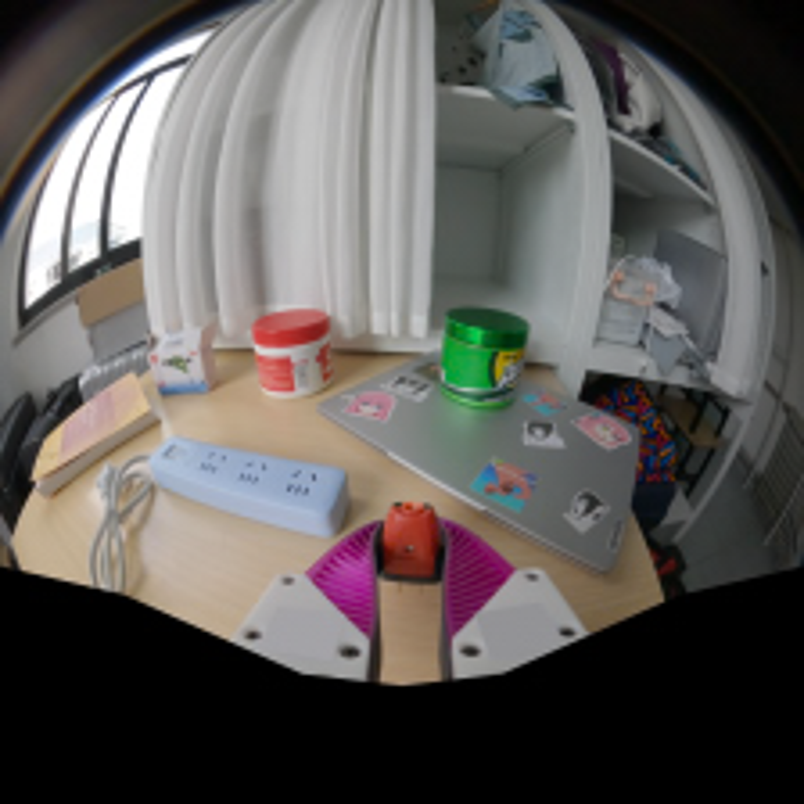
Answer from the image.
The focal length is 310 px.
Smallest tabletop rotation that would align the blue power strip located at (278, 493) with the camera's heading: 83°
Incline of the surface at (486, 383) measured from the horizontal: 89°
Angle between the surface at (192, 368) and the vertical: 4°
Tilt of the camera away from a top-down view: 59°
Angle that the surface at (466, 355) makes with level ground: 87°
